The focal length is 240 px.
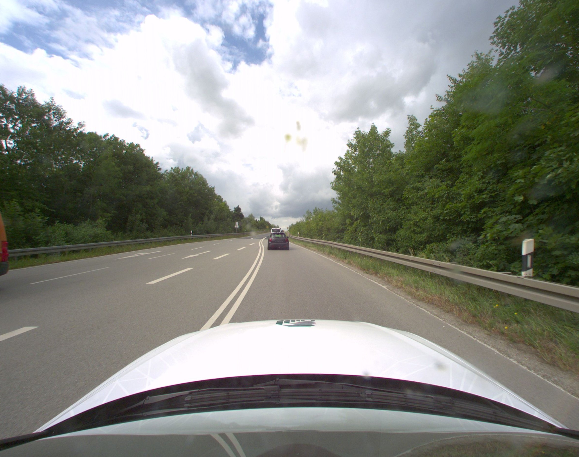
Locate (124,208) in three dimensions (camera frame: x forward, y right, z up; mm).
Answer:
(26936, -18546, 2148)

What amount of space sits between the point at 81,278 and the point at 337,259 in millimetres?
10368

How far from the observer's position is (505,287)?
12.3 feet

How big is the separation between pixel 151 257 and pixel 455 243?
15.2m

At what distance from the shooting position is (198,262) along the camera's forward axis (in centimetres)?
1184

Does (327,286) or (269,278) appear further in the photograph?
(269,278)

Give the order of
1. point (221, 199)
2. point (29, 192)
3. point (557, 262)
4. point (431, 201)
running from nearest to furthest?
1. point (557, 262)
2. point (431, 201)
3. point (29, 192)
4. point (221, 199)

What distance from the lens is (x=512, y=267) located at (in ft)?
17.8

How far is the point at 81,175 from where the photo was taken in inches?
1081

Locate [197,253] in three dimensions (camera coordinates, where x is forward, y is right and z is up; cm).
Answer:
(1621, -626, -170)

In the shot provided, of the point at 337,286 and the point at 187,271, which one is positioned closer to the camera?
the point at 337,286

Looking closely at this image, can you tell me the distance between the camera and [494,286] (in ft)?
13.0

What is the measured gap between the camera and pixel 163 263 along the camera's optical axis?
11.7 meters

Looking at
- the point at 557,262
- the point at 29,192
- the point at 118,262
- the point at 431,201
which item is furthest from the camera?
the point at 29,192

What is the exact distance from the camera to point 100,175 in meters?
21.9

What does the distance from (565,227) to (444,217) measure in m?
3.25

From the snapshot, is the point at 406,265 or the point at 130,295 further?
the point at 406,265

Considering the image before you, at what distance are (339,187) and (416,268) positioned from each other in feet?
38.2

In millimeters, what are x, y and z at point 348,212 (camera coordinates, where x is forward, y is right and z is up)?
(18646, 4654, 1217)

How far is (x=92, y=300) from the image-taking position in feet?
18.0

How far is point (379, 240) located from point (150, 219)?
99.3 ft

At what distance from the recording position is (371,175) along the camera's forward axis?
13.6 metres

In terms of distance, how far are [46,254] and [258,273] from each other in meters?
6.83
